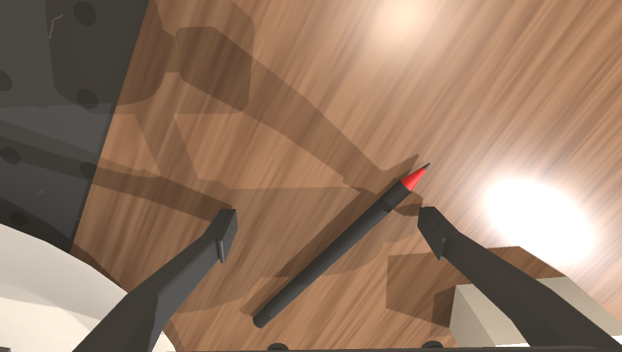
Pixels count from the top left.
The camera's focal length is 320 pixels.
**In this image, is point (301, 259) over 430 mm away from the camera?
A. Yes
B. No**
B

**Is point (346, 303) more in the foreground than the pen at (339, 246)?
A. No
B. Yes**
A

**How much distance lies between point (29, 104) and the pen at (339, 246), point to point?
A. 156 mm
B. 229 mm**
A

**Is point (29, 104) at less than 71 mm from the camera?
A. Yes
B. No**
B

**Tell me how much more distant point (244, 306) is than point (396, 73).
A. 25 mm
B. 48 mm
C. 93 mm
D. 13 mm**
B

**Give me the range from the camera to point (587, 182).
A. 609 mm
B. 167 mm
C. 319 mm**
B

